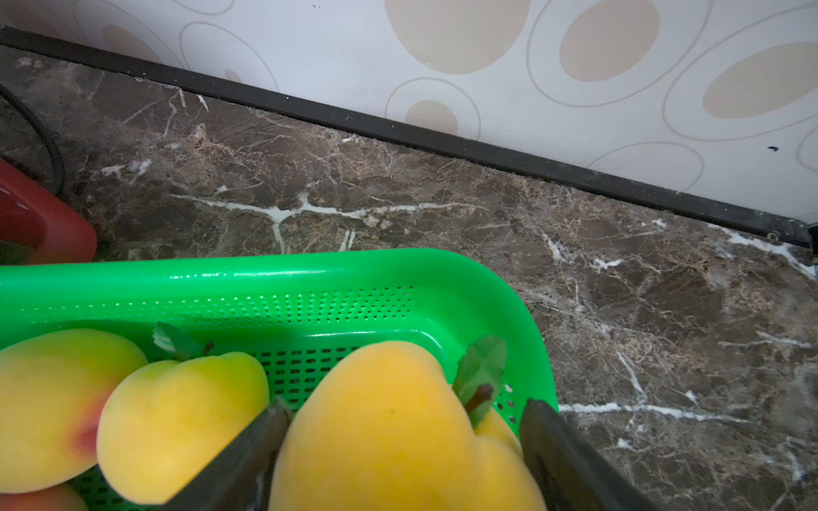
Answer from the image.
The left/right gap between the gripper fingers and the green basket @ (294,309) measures 7.7 cm left.
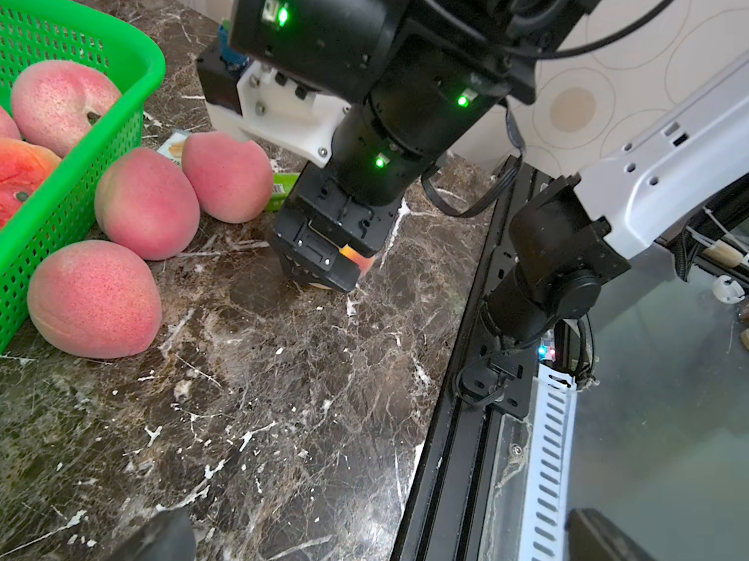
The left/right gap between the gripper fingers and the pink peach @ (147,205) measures 17.2 cm left.
